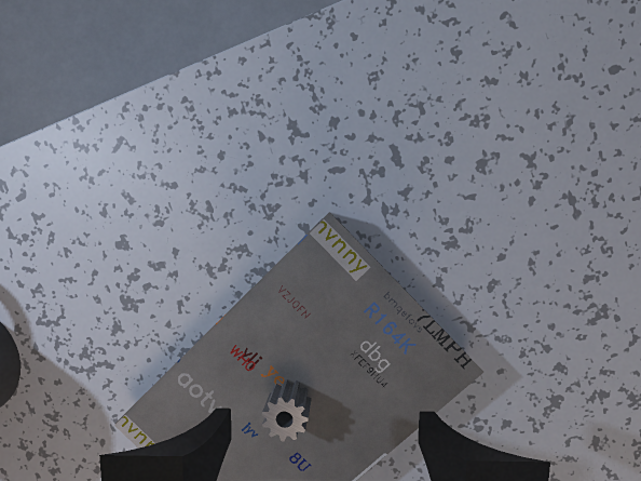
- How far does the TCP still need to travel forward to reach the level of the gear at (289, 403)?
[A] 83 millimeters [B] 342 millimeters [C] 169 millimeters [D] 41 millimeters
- [D]
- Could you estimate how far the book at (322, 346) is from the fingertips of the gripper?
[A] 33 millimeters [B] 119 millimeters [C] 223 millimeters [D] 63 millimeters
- [D]
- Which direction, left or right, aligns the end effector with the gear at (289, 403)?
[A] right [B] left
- [B]
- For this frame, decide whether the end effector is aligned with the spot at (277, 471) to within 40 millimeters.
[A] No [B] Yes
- [A]
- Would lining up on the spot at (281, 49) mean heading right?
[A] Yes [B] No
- [B]
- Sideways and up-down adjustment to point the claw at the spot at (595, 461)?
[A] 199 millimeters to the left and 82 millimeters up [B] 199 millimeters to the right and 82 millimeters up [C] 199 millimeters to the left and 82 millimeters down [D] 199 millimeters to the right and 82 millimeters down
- [D]
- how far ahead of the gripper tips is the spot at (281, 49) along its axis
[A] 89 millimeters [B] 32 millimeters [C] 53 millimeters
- [A]
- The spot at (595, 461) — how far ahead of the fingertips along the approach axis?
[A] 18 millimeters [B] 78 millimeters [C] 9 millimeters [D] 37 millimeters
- [B]
